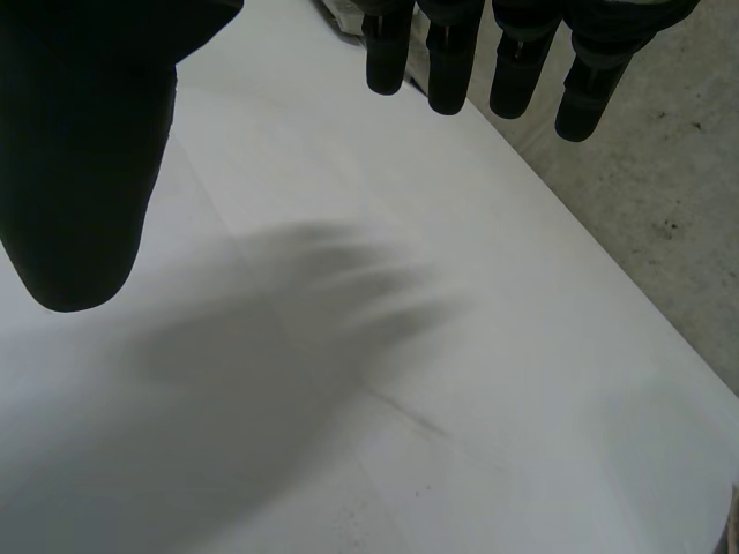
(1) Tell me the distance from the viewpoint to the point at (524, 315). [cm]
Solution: approximately 32.3 cm
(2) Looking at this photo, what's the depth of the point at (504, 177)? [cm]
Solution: approximately 52.3 cm
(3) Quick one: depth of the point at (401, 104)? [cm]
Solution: approximately 46.0 cm
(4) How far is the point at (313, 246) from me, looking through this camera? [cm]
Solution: approximately 23.1 cm
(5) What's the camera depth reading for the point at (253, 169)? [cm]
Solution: approximately 24.3 cm
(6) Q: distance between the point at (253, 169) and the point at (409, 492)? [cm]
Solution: approximately 17.4 cm
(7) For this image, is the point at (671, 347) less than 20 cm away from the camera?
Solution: no
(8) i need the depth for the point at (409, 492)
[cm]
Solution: approximately 17.2 cm
